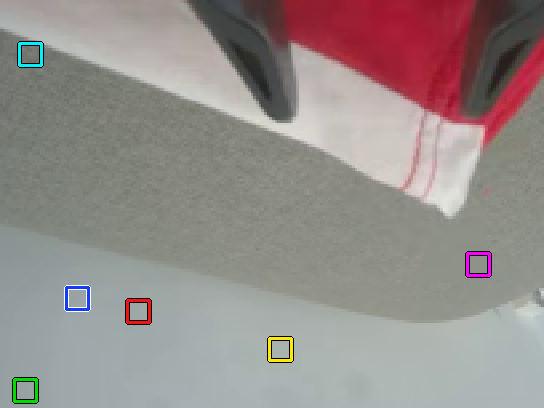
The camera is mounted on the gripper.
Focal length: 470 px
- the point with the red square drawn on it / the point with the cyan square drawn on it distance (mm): 323
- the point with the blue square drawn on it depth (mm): 439
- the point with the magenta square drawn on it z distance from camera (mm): 339
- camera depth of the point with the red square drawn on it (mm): 464
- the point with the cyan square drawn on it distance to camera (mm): 180
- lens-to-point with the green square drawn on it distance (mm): 389
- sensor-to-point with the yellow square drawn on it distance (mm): 534
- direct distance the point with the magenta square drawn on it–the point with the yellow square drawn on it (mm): 266
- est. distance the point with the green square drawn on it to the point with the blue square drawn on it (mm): 77
